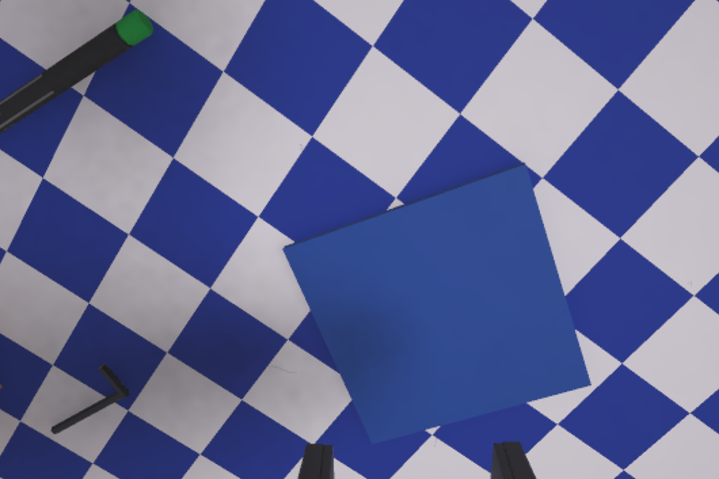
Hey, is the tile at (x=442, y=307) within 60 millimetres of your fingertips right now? Nope
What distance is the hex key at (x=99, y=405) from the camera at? About 264 millimetres
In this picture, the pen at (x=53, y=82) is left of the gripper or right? Left
